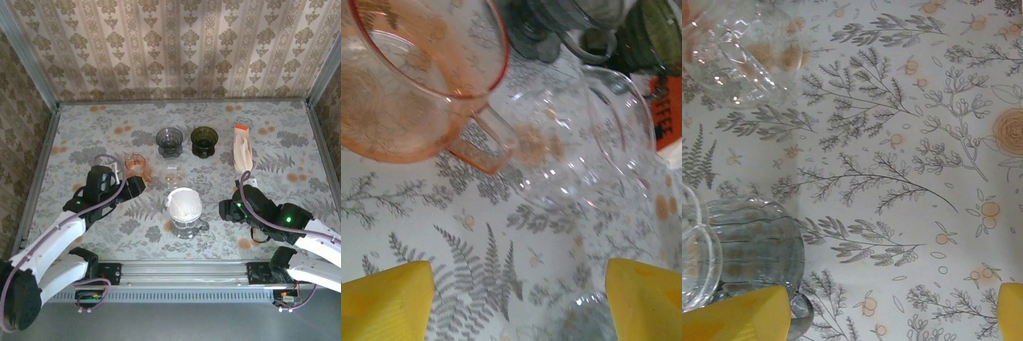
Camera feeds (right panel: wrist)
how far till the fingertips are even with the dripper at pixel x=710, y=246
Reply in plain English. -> I'd say 2.3 inches.
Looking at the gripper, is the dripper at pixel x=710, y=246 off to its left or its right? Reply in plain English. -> The dripper at pixel x=710, y=246? left.
